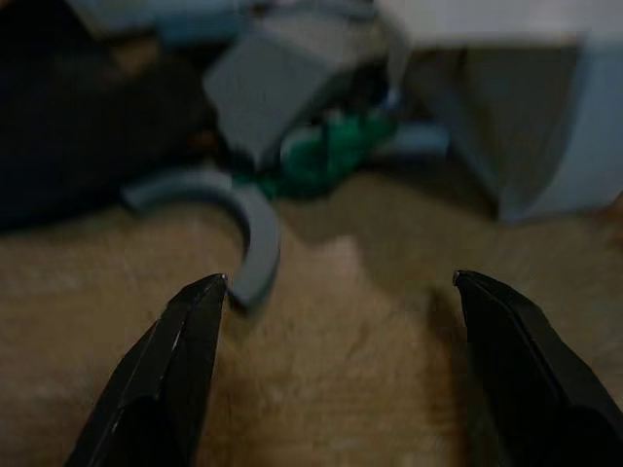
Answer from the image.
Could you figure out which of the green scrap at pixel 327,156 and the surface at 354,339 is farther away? the green scrap at pixel 327,156
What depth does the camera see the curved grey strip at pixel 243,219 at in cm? 13.5 centimetres
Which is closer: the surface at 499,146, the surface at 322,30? the surface at 499,146
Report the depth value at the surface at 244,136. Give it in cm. 13.8 centimetres
